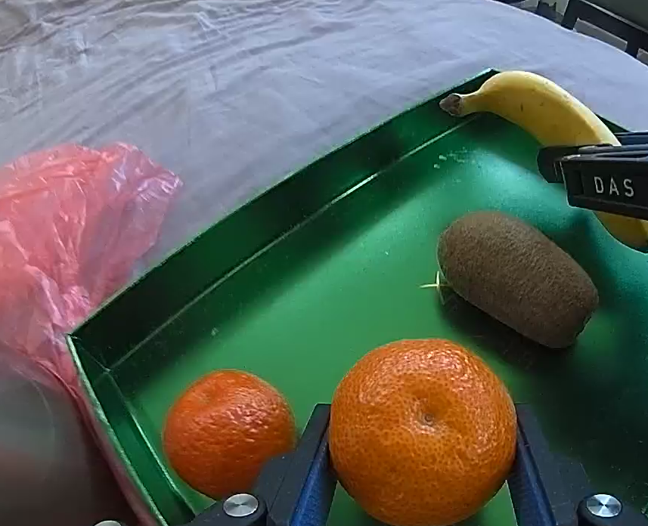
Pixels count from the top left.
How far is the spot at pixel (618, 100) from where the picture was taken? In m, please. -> 0.296 meters.
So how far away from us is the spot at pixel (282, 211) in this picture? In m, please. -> 0.235 meters.
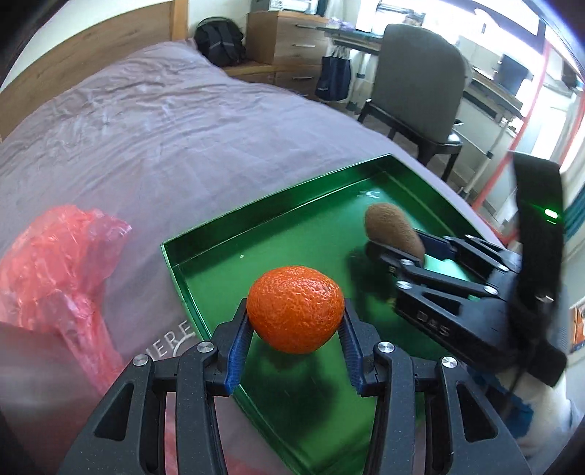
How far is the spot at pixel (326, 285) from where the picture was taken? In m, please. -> 0.099 meters.
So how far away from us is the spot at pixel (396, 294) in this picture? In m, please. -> 0.115 meters.
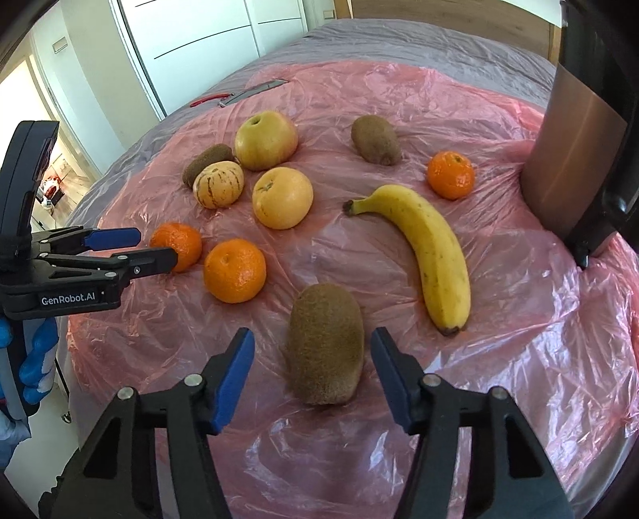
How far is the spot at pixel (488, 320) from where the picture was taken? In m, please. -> 0.116 meters.
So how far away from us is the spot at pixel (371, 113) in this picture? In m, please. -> 0.248 meters.
